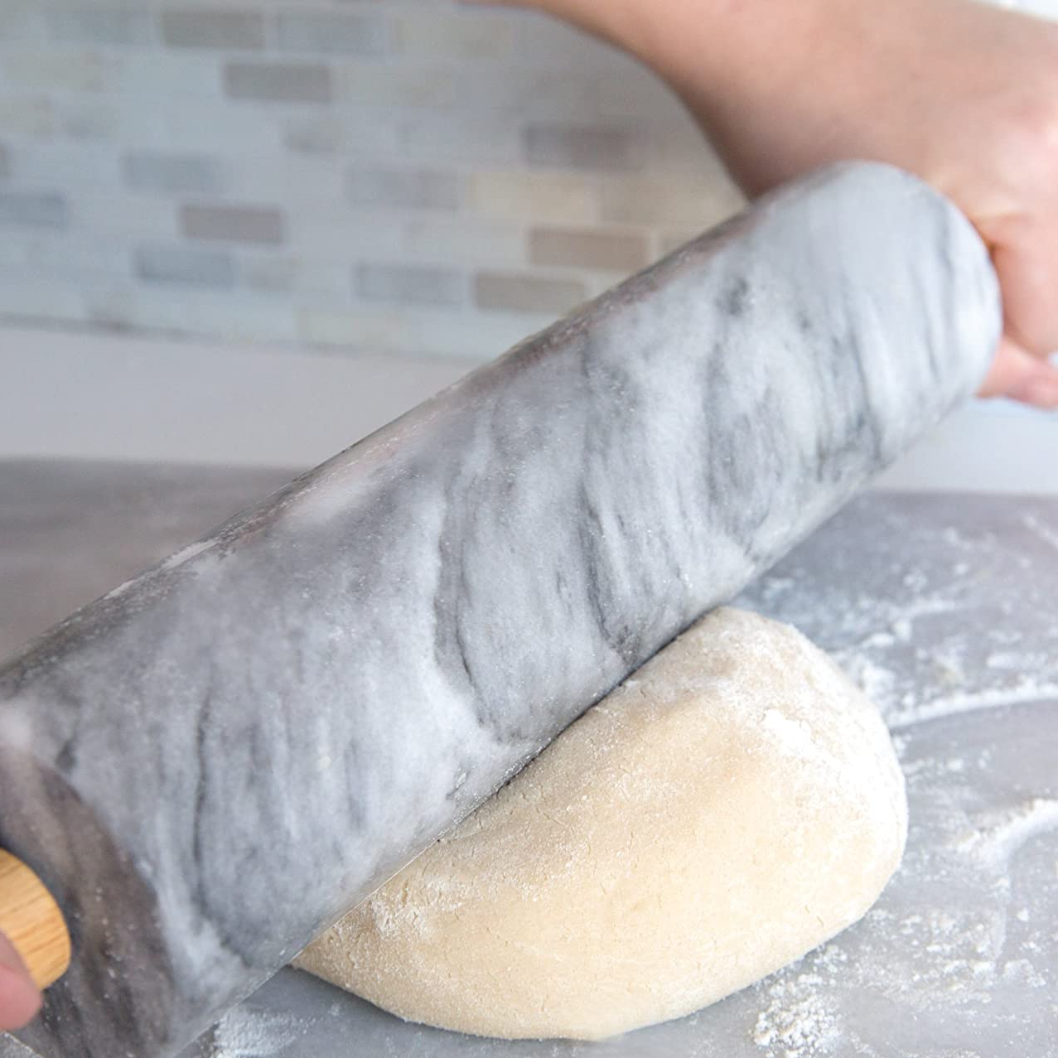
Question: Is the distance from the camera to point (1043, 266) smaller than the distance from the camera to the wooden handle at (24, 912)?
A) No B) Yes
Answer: A

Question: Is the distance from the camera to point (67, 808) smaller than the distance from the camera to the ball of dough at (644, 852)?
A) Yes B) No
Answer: A

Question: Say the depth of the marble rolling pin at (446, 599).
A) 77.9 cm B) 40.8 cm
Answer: B

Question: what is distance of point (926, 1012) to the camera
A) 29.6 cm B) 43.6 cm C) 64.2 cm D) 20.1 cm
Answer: B

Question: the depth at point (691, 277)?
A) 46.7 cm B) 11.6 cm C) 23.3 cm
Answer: A

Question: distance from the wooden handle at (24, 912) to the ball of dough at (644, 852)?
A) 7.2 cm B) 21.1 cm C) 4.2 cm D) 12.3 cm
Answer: D

